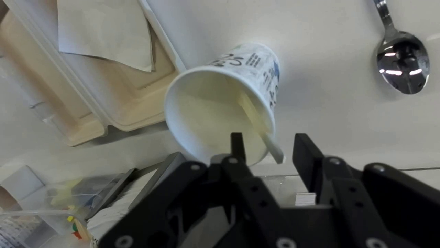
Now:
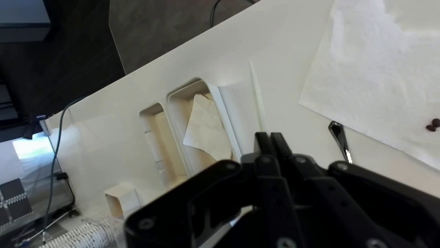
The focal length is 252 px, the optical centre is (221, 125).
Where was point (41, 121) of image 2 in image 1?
out of view
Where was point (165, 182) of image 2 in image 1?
[60, 134]
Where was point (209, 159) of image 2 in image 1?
[117, 71]
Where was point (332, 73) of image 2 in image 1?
out of view
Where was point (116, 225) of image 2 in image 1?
[20, 222]
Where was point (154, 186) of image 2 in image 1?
[52, 150]
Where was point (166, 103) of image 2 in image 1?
out of view
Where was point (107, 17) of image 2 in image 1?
out of view
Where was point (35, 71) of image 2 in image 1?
out of view
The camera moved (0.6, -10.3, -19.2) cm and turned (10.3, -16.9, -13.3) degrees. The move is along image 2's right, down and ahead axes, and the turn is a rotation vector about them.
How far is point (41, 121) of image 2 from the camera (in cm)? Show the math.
Same point in image 1: out of view, so can't triangulate
Depth by eye ≈ 148.5 cm
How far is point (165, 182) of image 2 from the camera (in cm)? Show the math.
Same point in image 1: (60, 134)
Lens distortion: small
Without the rotation = (60, 134) rotated by (-10.3, 16.9, 13.3) degrees = (146, 151)
Parallax in y = 151 − 182 = -31 px
Pixels from centre = 151 − 125 = 26 px
Depth = (focal length × move down − pixels from centre × move ahead) / parallax = (252 × (-10.3) − 26 × (-19.2)) / (-31) = (-2595.6 − (-499.2)) / (-31) = -2096.4 / (-31) = 67.6 cm
